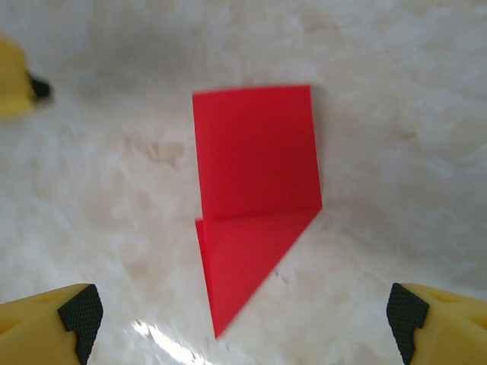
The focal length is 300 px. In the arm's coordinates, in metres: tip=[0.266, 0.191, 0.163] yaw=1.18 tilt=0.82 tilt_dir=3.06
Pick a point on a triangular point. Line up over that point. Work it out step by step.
Triangular point: pixel (232, 258)
Spot straight below the gripper: (305, 290)
Offset right in the picture ≈ -0.056 m
Offset up in the picture ≈ 0.026 m
Picture right, in the arm's axes = (cos(yaw), sin(yaw)) = (cos(1.18), sin(1.18)) = (0.381, 0.925)
Picture up, in the arm's axes = (-sin(yaw), cos(yaw)) = (-0.925, 0.381)
Move = offset right · picture right + offset up · picture up = -0.056 · (0.381, 0.925) + 0.026 · (-0.925, 0.381) = (-0.045, -0.042) m
Target = tip + move = (0.266, 0.191) + (-0.045, -0.042) = (0.221, 0.149) m
Distance to move = √((-0.045)² + (-0.042)²) = 0.062 m
Lined up to begin with (within 0.02 m)? 0.062 ≥ 0.02, so no
